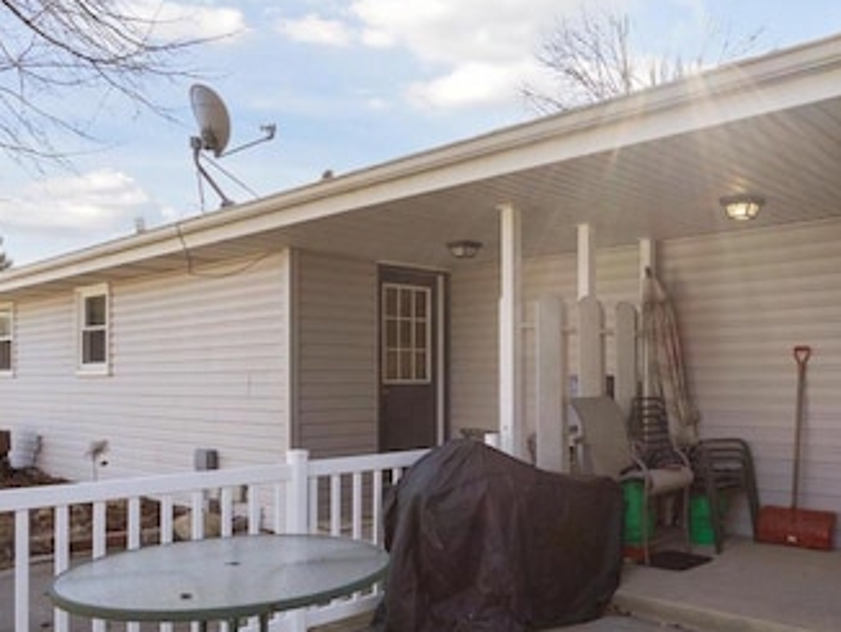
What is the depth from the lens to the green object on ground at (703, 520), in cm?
541.8
